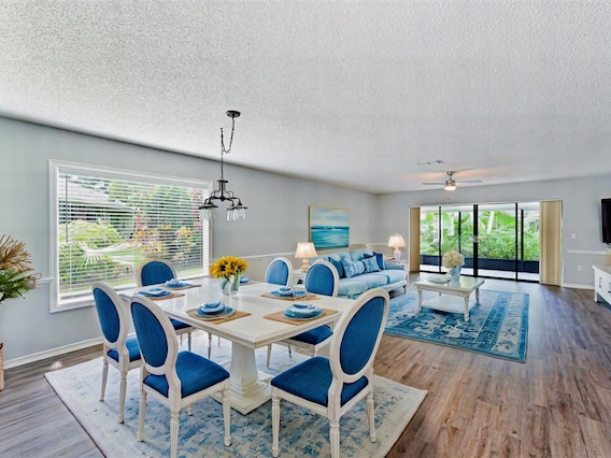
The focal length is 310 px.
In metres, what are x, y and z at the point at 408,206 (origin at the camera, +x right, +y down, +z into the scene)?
(3.01, -0.64, 8.85)

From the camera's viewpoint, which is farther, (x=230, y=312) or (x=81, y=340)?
(x=81, y=340)

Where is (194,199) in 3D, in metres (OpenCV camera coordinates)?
(-1.69, -0.45, 4.78)

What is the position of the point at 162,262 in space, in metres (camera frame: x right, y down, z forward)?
(-1.67, 0.40, 3.70)

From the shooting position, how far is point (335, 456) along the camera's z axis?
5.47ft

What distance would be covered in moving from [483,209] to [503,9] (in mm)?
7613

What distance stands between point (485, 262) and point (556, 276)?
193 centimetres

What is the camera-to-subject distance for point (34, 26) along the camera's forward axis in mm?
1729

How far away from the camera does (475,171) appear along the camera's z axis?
5.66m

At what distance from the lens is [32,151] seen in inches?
130

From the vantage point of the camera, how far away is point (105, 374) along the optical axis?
2.51 meters

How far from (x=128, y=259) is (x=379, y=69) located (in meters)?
3.69

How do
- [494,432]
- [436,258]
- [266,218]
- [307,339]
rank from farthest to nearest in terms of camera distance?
[436,258] > [266,218] > [307,339] > [494,432]

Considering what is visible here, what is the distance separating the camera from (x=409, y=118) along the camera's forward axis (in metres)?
3.03

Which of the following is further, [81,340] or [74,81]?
[81,340]

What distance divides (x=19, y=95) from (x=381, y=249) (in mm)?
8355

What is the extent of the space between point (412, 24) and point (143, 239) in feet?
12.8

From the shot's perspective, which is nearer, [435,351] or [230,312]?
[230,312]

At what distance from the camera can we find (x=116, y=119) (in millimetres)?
3146

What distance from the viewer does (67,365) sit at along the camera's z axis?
3216mm

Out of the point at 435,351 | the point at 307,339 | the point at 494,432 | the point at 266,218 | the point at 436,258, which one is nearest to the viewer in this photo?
the point at 494,432

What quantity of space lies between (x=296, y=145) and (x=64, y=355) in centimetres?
355

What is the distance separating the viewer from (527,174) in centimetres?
600
